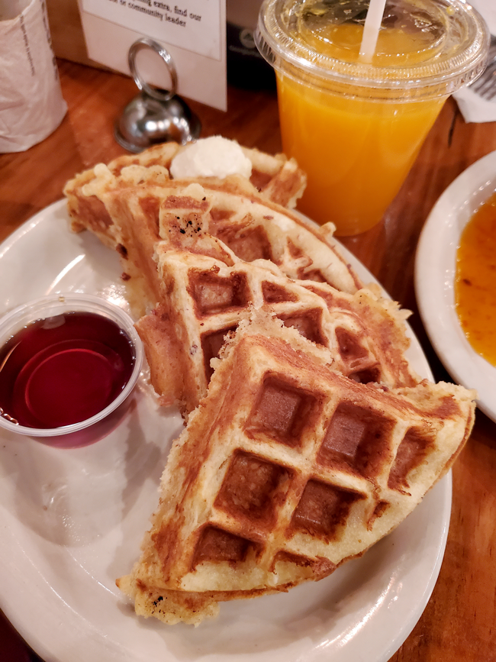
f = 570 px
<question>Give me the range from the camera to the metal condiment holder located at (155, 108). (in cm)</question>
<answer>About 34.6 cm.</answer>
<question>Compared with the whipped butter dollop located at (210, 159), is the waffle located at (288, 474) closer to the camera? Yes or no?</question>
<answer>Yes.</answer>
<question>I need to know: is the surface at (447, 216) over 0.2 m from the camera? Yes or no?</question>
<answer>Yes.</answer>
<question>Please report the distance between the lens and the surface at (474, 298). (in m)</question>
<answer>About 0.289 m.</answer>
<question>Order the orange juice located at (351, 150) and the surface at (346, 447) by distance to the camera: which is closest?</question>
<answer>The surface at (346, 447).</answer>
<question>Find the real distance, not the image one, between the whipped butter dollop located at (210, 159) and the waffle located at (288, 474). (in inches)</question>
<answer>About 6.0 in.</answer>
